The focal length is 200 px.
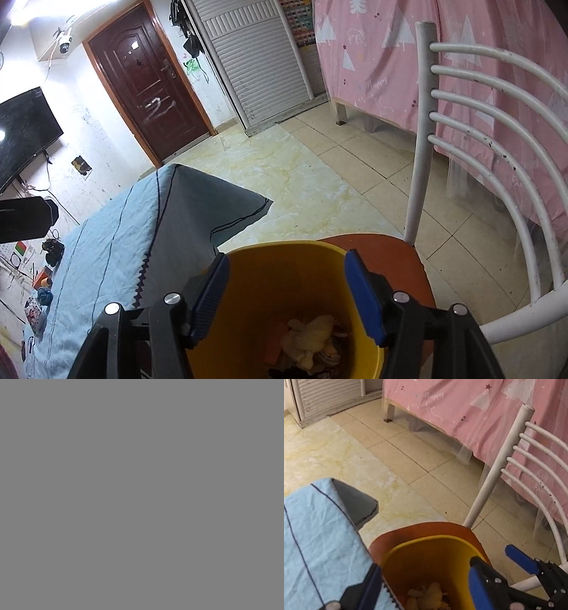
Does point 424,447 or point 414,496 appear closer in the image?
point 414,496

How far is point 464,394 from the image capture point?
1111 millimetres

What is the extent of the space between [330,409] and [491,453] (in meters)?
1.67

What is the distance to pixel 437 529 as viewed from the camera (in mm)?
643

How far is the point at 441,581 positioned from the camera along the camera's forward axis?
0.46 meters

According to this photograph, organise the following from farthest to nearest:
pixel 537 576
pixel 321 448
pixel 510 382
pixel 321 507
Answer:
pixel 321 448 → pixel 510 382 → pixel 321 507 → pixel 537 576

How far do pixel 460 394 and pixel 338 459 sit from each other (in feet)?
3.25

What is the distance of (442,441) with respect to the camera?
150.0cm

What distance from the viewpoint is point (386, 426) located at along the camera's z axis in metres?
1.72

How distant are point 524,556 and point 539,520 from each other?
1.02 m

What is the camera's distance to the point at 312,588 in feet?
0.57

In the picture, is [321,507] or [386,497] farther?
[386,497]

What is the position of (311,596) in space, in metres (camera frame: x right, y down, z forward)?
(-0.130, 0.109, 0.169)

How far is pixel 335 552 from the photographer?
0.678ft

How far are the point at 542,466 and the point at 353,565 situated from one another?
0.41 m

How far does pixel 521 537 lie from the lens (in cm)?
115.9

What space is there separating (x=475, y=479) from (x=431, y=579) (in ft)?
3.54

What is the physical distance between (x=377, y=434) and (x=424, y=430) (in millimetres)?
413

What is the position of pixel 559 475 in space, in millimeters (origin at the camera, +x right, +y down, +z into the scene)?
(744, -135, 916)

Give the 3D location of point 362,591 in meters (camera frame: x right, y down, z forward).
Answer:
(-0.032, 0.047, 0.084)

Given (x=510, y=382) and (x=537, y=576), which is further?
(x=510, y=382)

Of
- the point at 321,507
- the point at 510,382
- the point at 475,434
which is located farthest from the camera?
the point at 475,434

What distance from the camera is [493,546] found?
1096 mm
